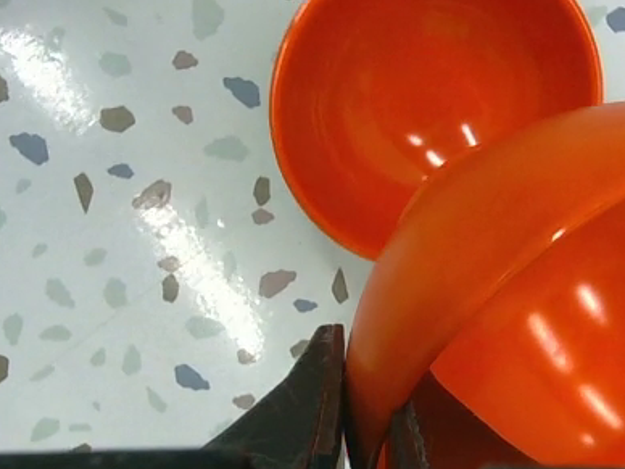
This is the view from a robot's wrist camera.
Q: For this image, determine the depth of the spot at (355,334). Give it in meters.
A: 0.112 meters
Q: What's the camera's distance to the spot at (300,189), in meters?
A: 0.220 meters
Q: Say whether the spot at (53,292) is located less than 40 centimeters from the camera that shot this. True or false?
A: True
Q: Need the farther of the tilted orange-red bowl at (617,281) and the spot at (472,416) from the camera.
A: The tilted orange-red bowl at (617,281)
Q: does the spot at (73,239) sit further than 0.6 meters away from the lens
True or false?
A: False
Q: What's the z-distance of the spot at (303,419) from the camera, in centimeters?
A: 8.6 centimeters
